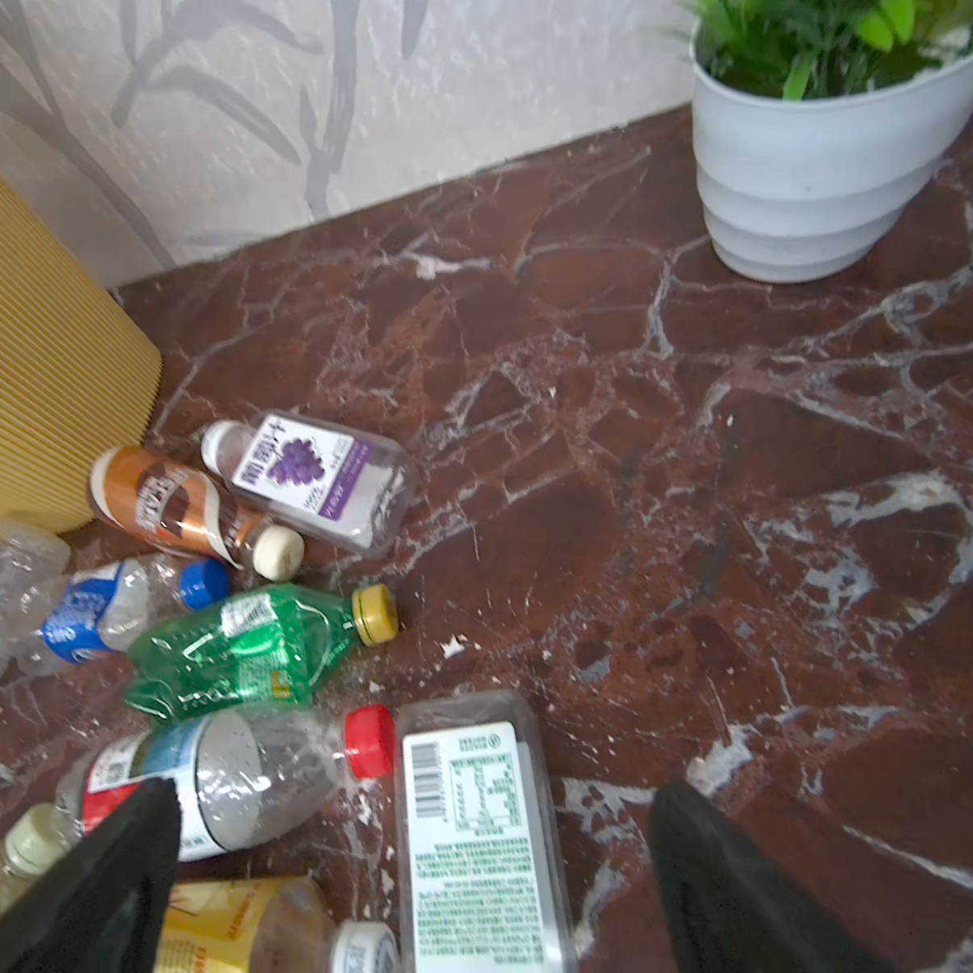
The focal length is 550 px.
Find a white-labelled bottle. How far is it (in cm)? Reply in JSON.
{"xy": [326, 474], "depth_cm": 34.4}
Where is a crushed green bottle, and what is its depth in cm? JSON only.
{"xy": [261, 646], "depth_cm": 31.5}
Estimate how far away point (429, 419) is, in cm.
38.5
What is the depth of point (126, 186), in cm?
56.4
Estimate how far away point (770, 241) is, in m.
0.303
